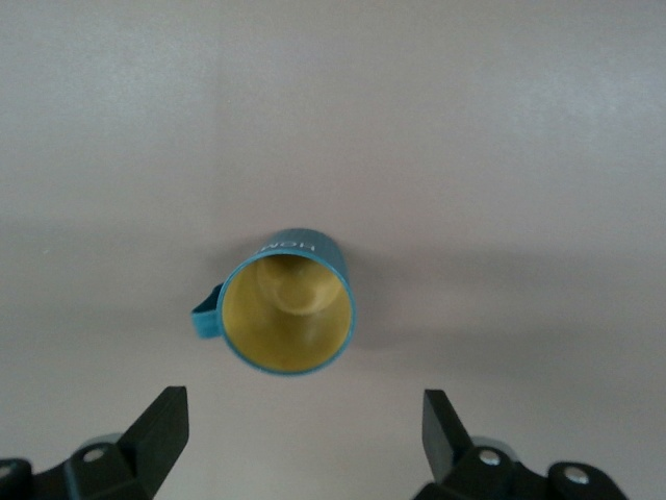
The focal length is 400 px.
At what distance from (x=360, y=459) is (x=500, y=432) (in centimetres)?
13.1

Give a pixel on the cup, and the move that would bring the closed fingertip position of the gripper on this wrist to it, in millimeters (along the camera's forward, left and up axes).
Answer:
[286, 313], offset (172, 30, 9)

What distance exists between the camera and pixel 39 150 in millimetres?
310

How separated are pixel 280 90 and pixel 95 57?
0.454 feet

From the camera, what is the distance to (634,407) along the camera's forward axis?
0.36 m

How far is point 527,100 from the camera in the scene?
30.1 cm

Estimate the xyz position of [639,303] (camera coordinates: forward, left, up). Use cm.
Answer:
(33.8, -25.7, -4.4)

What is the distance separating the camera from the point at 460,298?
0.34m

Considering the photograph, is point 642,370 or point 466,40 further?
point 642,370

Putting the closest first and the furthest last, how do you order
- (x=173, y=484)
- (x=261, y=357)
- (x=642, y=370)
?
(x=261, y=357) → (x=642, y=370) → (x=173, y=484)

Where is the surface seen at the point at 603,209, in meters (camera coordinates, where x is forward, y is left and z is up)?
(0.320, -0.214, 0.033)

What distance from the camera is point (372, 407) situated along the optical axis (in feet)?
1.18

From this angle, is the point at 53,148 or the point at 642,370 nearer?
the point at 53,148

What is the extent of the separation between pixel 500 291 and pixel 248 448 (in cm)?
26.7

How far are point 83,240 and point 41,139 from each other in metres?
0.08

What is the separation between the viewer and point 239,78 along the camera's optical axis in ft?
0.98

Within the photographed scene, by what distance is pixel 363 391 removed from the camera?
1.171ft

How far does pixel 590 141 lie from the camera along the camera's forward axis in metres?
0.31
